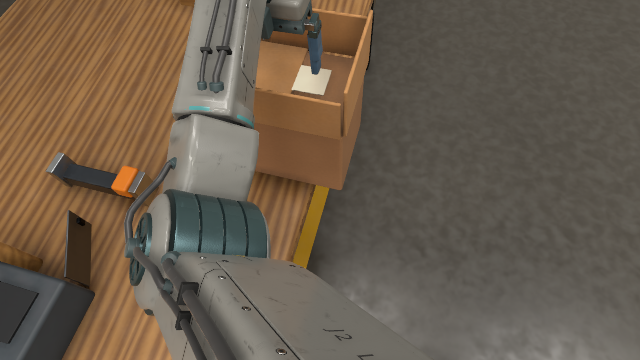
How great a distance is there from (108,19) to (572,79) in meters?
1.970

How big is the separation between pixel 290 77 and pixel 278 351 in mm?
606

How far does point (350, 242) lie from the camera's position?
1525 millimetres

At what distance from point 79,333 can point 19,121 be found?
1.856ft

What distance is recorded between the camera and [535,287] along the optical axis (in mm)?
1413

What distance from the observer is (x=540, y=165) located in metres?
1.646

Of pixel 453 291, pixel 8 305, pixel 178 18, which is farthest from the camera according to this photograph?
pixel 453 291

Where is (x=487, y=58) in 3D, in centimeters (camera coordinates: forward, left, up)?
(194.2, -84.4, 61.2)

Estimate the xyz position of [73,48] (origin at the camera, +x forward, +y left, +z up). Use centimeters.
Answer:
(104.7, 67.0, 35.7)

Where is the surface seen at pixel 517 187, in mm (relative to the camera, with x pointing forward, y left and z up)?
(1603, -822, -31)

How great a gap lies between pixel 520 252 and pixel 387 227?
1.671 feet

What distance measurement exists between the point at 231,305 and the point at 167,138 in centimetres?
80.2

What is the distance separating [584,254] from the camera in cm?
146.1

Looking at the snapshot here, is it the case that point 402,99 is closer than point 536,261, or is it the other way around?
point 536,261

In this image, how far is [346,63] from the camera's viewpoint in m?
0.708

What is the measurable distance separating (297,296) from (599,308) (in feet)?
5.236

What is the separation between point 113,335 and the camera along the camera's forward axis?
2.279 ft

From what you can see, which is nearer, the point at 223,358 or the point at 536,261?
the point at 223,358

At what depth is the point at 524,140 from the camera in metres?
1.708

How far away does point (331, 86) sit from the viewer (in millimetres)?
684

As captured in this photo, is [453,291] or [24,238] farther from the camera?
[453,291]

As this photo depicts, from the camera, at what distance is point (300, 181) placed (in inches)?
32.45

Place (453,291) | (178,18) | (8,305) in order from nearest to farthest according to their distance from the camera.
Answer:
(8,305)
(178,18)
(453,291)
